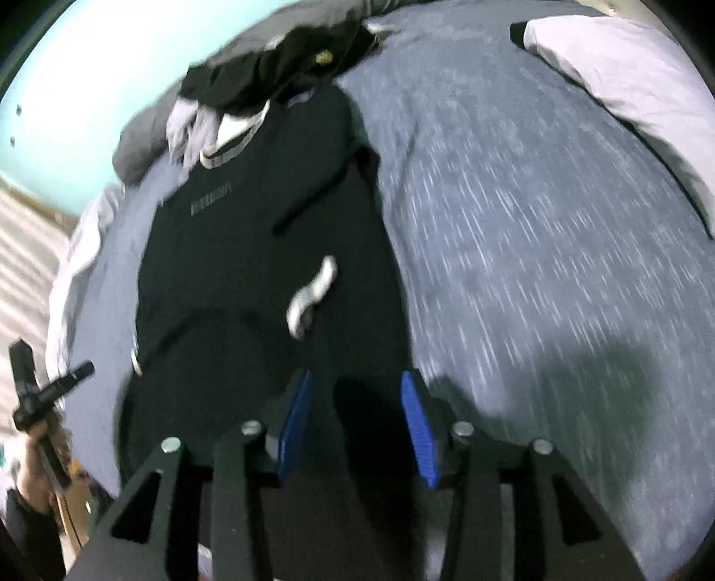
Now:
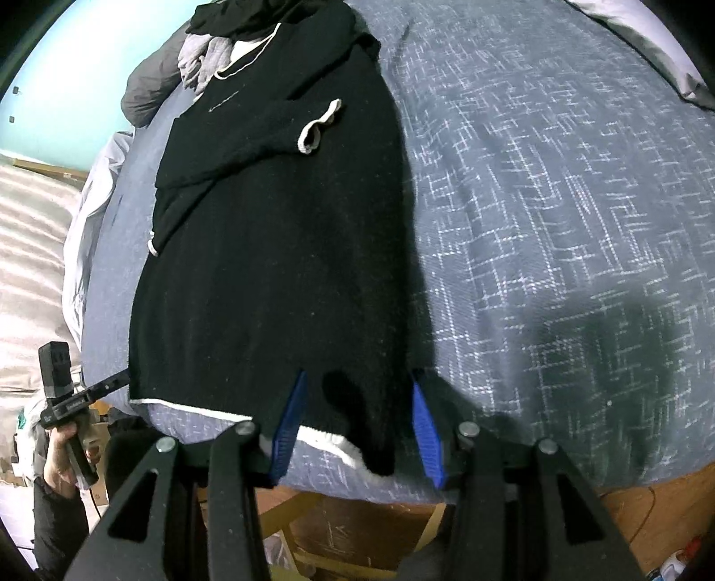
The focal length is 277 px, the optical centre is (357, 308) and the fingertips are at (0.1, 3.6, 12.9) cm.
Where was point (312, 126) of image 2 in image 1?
[304, 305]
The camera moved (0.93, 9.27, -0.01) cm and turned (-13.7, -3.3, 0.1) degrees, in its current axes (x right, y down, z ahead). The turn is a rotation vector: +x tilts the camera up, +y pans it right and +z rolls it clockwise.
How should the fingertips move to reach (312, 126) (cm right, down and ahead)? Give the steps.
In image 1: (304, 305)
Lens distortion: too large to triangulate
Depth ≈ 17.8 cm
Right of the camera ≈ -3.4 cm
Down from the camera ≈ -14.1 cm
Offset = (right, down, depth) - fingertips = (-3.4, -14.1, 17.8) - (0.1, 3.6, 12.9) = (-3.5, -17.7, 4.9) cm
Between the fingers? no
